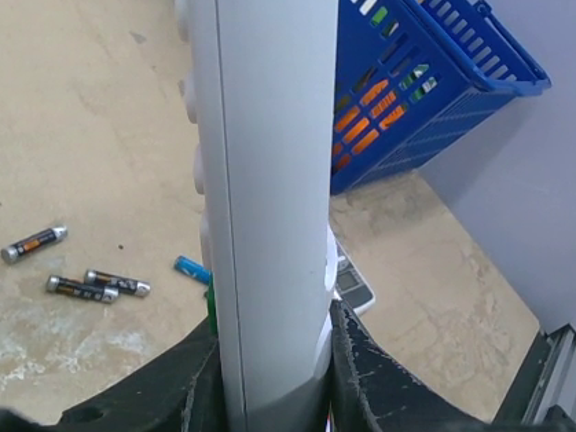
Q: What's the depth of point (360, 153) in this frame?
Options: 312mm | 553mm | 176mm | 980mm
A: 553mm
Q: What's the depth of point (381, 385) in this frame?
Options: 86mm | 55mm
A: 86mm
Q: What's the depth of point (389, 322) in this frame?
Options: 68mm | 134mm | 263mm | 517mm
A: 517mm
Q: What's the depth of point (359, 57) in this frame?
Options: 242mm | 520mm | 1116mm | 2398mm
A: 520mm
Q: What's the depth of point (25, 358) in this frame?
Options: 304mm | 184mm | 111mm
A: 304mm
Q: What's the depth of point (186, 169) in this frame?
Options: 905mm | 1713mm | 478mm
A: 478mm
